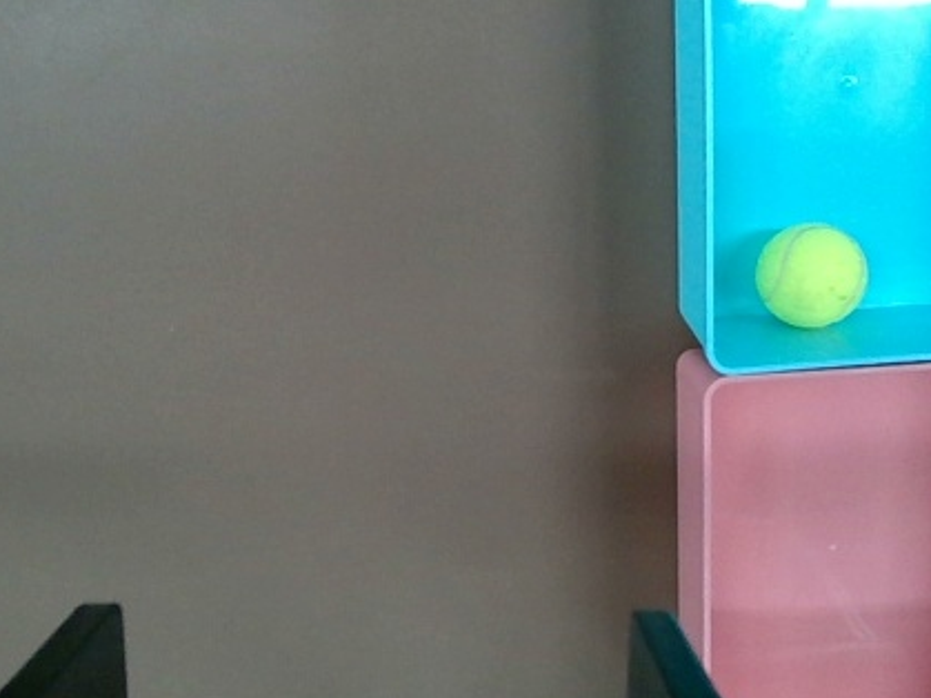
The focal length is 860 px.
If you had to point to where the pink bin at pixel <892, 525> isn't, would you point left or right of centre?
Left.
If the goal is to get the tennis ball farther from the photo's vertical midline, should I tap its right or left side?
Left.
